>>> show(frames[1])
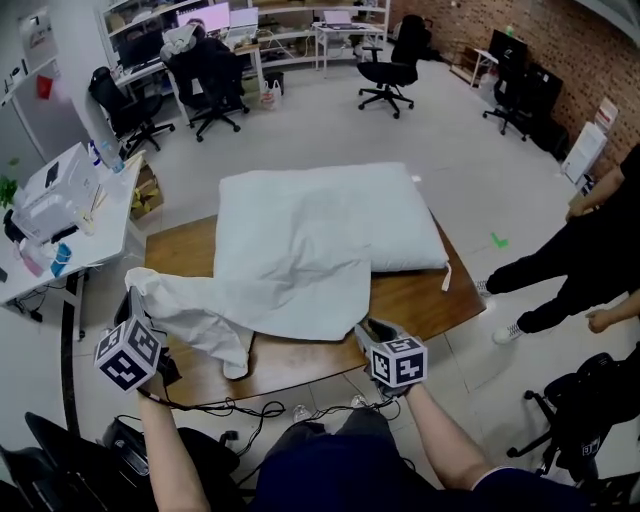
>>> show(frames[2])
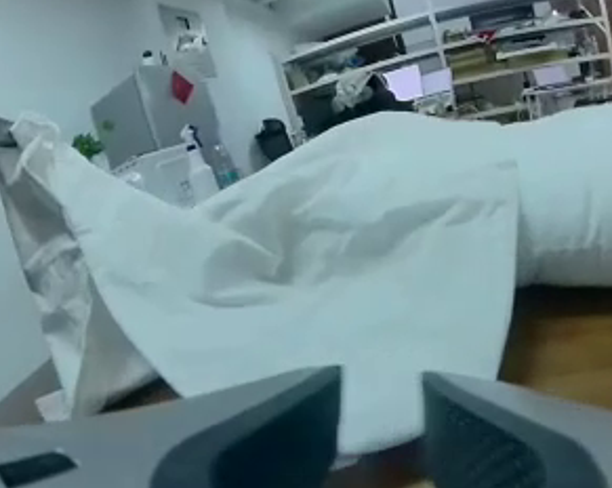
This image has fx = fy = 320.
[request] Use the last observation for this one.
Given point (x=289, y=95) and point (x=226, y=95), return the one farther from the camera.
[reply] point (x=289, y=95)
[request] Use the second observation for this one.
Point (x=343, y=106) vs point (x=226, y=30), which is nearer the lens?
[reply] point (x=343, y=106)
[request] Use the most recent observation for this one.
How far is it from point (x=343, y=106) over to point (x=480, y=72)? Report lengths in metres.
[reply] 1.89
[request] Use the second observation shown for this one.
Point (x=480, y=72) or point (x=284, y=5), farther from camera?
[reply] point (x=284, y=5)
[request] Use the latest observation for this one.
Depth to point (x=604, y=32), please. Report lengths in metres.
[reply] 1.97
